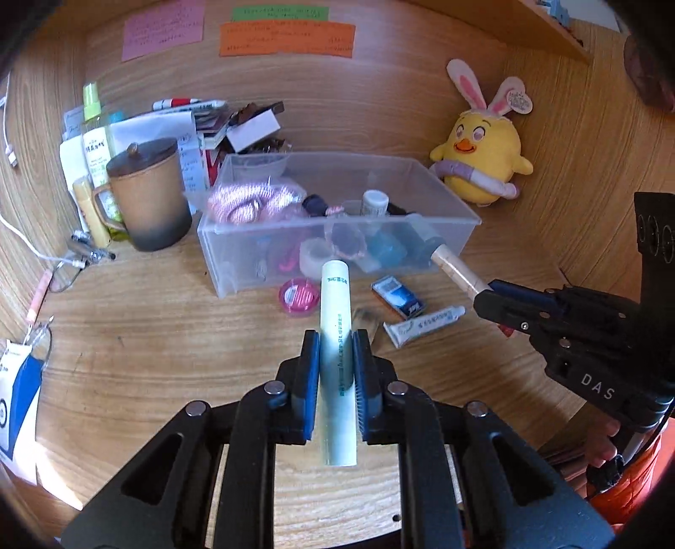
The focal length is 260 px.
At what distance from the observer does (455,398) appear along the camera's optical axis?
174mm

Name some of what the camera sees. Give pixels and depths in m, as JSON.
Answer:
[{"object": "pale green tube", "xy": [336, 338], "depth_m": 0.119}]

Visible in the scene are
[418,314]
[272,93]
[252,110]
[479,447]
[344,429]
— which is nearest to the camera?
[479,447]

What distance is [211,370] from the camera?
17.2 cm

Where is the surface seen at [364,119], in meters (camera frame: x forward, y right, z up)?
(0.396, 0.047, 0.269)

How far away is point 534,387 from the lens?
0.581 ft

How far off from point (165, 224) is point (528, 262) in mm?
491

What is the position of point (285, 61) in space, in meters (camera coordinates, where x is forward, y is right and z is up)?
(0.296, -0.080, 0.326)

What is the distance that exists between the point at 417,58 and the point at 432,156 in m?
0.200

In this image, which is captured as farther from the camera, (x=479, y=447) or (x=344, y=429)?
(x=344, y=429)

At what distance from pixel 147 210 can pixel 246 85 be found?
253 mm

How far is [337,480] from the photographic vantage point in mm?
127

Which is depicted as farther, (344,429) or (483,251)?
(483,251)

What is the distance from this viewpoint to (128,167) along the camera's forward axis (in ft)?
0.570

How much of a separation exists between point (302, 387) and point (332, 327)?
0.050 m

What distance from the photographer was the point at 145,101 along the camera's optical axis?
0.262 metres

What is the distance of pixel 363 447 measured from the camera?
145mm

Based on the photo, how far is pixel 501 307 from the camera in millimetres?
132
